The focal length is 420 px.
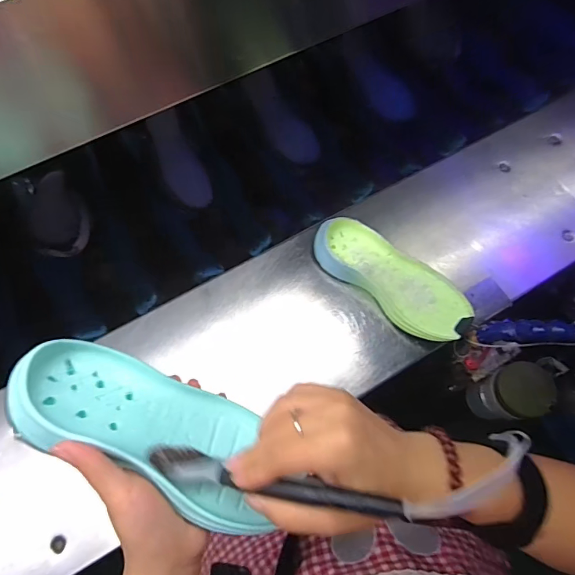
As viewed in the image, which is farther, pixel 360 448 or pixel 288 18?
pixel 288 18

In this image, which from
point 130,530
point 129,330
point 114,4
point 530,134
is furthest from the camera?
point 530,134

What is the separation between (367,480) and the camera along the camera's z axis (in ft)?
0.773

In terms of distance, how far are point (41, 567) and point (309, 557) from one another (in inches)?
12.01

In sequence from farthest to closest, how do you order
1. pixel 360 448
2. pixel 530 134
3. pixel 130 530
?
1. pixel 530 134
2. pixel 130 530
3. pixel 360 448

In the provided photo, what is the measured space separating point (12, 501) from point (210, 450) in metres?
0.350

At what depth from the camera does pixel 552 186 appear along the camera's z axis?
672 millimetres

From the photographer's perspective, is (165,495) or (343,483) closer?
(343,483)

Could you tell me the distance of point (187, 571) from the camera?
0.284 meters

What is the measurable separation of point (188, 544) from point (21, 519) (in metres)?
0.340

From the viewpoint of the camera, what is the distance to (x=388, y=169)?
73.6 centimetres

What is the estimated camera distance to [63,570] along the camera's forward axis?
1.597 feet

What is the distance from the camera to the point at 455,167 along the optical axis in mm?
676

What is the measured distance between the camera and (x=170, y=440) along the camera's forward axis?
30.5 centimetres

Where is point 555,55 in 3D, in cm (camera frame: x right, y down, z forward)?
(55.8, -48.2, 88.3)

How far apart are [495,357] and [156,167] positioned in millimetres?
587

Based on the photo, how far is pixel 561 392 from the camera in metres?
1.084

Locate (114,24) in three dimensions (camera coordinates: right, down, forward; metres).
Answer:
(-0.188, -0.287, 0.462)

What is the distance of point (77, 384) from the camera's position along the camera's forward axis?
29.7 centimetres

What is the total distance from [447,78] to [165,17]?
486 mm

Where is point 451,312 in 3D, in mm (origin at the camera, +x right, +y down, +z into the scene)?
(214, 33, 552)

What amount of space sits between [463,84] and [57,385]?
775 millimetres
